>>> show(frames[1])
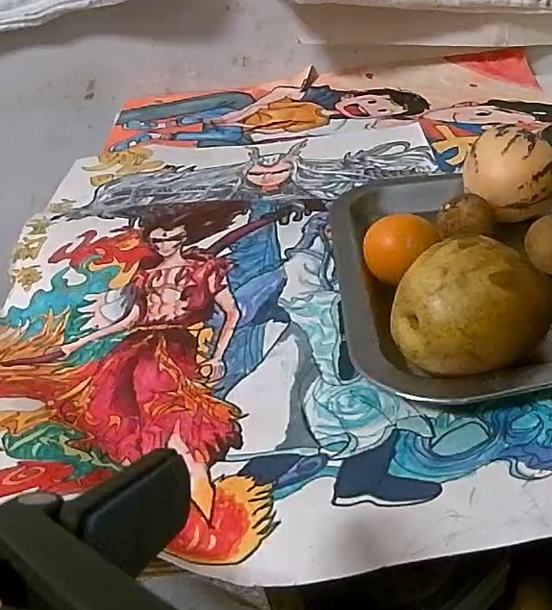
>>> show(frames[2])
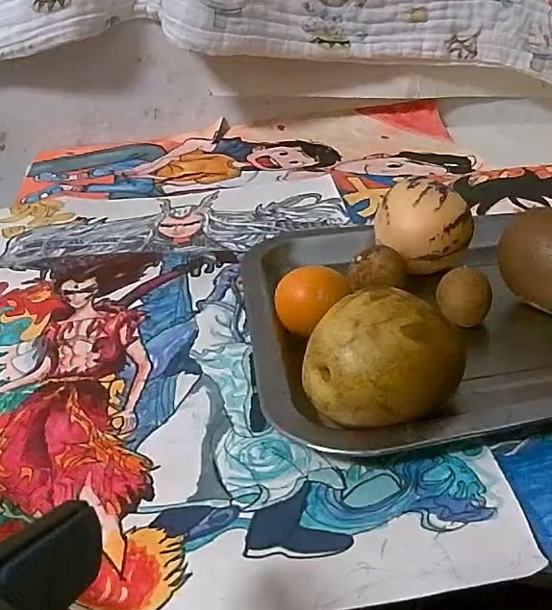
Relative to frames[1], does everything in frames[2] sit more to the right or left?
Left.
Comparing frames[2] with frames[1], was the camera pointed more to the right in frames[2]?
Yes.
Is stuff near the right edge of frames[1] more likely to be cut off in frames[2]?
No.
